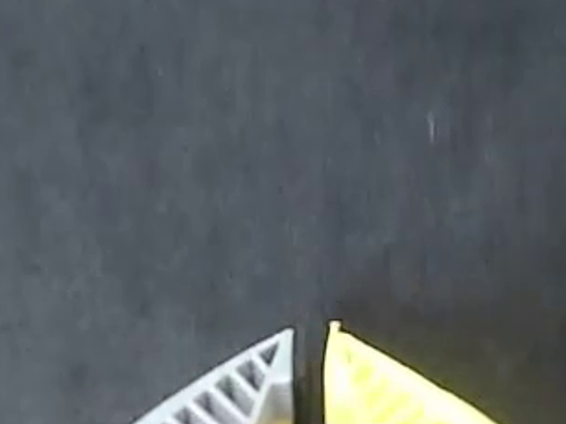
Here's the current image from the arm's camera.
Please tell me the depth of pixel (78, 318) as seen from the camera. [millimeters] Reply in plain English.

The camera sees pixel (78, 318) at a depth of 140 mm.

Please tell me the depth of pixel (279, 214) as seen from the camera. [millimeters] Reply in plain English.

The camera sees pixel (279, 214) at a depth of 138 mm.

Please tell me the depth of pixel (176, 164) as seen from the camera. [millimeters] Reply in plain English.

The camera sees pixel (176, 164) at a depth of 141 mm.

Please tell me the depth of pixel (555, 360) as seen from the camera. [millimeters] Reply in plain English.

The camera sees pixel (555, 360) at a depth of 130 mm.

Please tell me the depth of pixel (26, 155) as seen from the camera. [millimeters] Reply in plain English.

The camera sees pixel (26, 155) at a depth of 144 mm.

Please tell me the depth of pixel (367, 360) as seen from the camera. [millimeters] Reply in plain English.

The camera sees pixel (367, 360) at a depth of 117 mm.

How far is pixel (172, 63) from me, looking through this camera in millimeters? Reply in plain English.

The distance from the camera to pixel (172, 63) is 143 mm.

